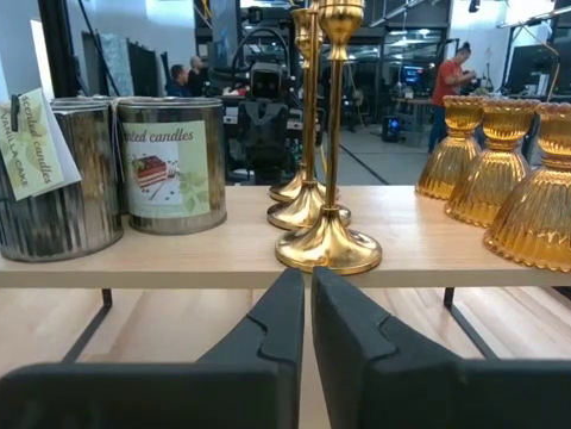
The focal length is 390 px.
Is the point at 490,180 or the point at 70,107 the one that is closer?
the point at 70,107

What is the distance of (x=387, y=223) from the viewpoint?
1.004 feet

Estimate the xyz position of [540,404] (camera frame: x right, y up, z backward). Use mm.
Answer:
(24, -18, -36)

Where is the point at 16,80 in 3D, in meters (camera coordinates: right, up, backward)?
(-3.199, 1.590, -4.444)

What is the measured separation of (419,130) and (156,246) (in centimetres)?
609.0

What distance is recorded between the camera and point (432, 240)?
0.275 m

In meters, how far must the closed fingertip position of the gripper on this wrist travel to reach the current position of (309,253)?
0.118

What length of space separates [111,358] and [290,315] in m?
0.357

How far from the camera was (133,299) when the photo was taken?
1.519 feet

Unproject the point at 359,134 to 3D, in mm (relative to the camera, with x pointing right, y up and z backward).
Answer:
(1239, 1343, -6525)

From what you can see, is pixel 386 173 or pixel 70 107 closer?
pixel 70 107

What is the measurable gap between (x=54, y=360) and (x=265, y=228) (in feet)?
0.828

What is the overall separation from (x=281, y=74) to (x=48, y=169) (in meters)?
0.418

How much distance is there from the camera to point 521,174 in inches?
11.67

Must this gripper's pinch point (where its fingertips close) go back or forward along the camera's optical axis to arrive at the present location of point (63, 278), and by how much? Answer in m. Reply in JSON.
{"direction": "forward", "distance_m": 0.111}

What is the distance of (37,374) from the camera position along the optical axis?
3.4 centimetres

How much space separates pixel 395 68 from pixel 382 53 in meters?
0.266

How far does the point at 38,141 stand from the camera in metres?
0.214

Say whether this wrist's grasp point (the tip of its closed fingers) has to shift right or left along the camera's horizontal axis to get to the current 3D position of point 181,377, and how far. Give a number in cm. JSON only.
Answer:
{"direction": "left", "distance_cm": 1.6}

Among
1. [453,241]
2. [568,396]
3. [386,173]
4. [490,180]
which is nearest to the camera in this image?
[568,396]

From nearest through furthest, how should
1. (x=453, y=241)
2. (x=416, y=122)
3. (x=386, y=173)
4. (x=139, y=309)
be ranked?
(x=453, y=241) → (x=139, y=309) → (x=386, y=173) → (x=416, y=122)

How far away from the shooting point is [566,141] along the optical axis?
0.232 meters

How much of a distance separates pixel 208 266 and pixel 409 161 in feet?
16.657

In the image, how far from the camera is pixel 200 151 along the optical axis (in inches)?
10.60

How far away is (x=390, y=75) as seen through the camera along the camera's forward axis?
16.176 feet

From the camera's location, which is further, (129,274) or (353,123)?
(353,123)

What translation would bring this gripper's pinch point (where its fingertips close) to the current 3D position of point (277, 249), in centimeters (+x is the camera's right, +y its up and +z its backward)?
(-1.2, -0.3, -13.3)
